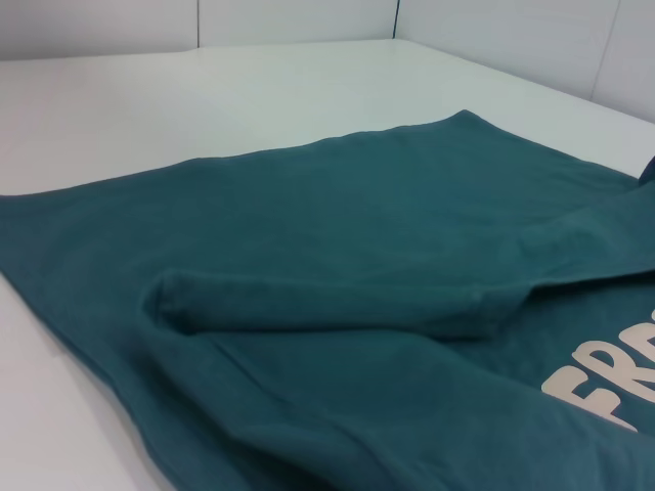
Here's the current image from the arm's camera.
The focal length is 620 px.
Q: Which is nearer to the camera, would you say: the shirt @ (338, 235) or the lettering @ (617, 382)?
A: the lettering
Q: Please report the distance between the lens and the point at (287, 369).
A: ~31.1 centimetres
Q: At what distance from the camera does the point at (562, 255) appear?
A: ~43.6 centimetres
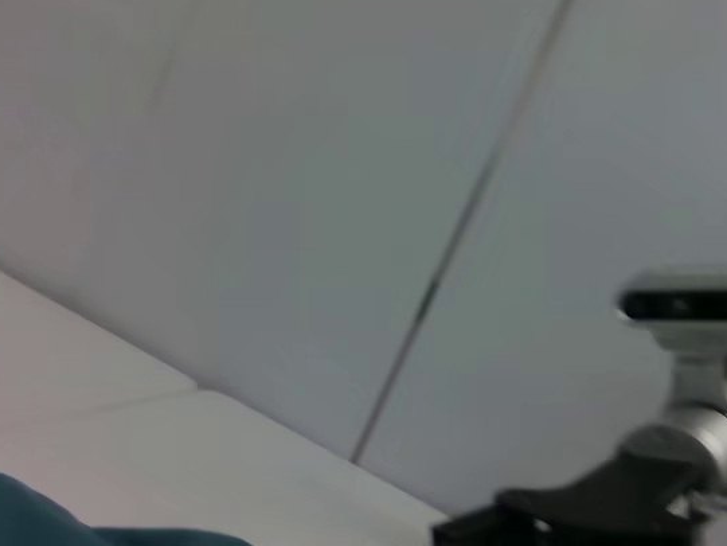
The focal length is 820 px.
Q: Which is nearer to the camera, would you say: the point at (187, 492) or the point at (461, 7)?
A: the point at (187, 492)
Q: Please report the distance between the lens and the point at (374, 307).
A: ~84.3 centimetres
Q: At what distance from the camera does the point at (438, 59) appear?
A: ~82.7 centimetres
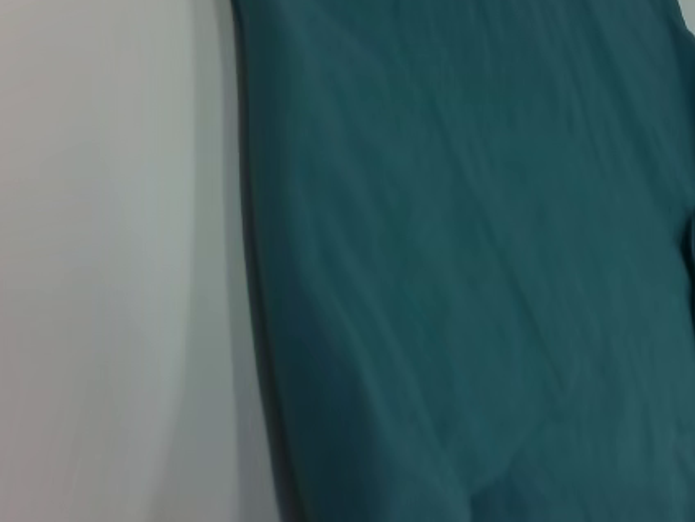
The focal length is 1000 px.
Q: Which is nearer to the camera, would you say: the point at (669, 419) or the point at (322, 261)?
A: the point at (322, 261)
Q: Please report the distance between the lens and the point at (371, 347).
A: ~24.2 centimetres
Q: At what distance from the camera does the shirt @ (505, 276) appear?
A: ~32.2 centimetres
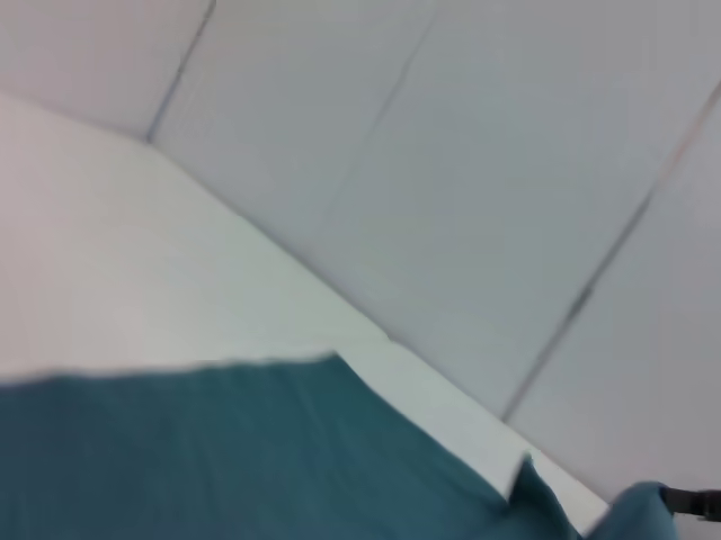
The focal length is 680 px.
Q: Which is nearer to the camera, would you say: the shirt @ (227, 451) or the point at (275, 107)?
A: the shirt @ (227, 451)
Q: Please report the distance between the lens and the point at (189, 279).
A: ~73.4 centimetres
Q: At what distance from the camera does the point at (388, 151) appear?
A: ~101.8 centimetres
